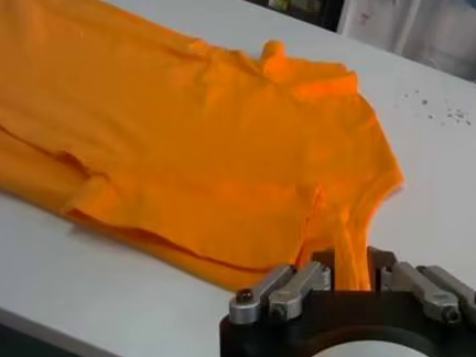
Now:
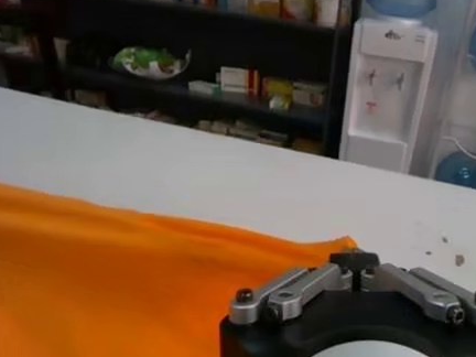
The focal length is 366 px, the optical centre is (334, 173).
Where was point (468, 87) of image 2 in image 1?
[455, 15]
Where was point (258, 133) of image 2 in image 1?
hidden
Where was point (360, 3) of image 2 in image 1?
out of view
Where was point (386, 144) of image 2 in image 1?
hidden
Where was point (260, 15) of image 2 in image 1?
out of view
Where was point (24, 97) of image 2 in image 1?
out of view
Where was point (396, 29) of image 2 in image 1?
out of view
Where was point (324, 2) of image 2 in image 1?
out of view
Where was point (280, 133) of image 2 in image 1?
hidden
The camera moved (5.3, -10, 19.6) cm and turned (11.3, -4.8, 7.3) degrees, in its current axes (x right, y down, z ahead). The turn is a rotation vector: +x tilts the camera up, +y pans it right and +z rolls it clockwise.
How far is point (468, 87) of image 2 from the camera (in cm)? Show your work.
In image 1: (455, 15)
Lens distortion: small
With the camera's turn undone = (455, 15) rotated by (-11.3, 4.8, -7.3) degrees = (465, 76)
Shift in y = 76 - 87 = -11 px
Pixels from centre = 76 - 173 = -97 px
Depth = (focal length × move down - pixels from centre × move ahead) / shift = (366 × (-10) - (-97) × 19.6) / (-11) = (-3660 - (-1901.2)) / (-11) = -1758.8 / (-11) = 159.9 cm
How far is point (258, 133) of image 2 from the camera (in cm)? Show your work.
In image 1: hidden, so can't triangulate
Depth ≈ 185.6 cm
